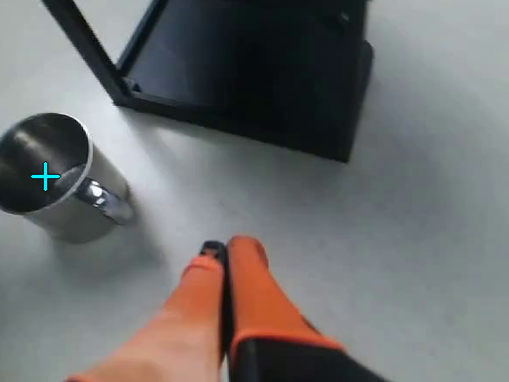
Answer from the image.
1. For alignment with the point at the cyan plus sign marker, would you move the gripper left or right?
left
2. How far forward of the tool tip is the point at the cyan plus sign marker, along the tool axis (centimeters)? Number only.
24.9
